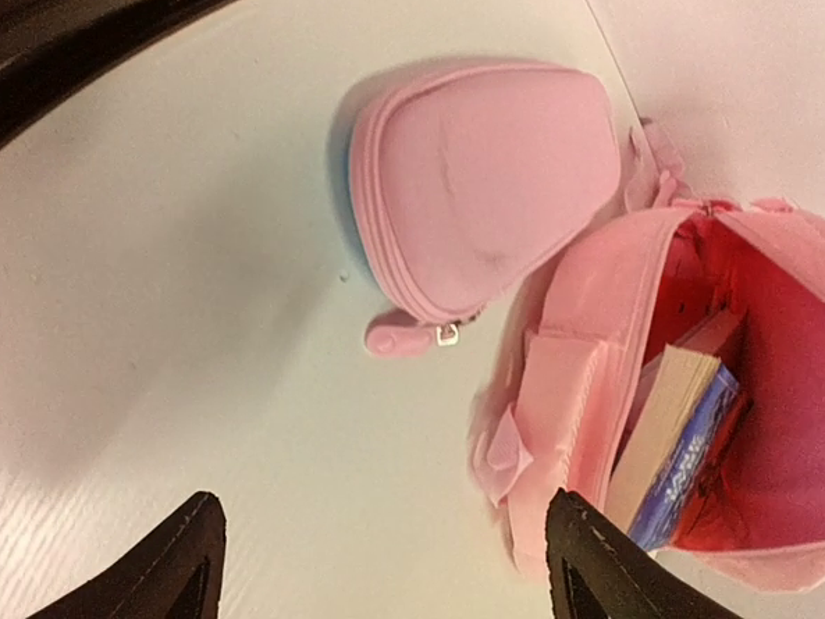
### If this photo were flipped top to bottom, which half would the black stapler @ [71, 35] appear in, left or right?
Left

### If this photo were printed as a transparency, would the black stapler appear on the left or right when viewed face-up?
Left

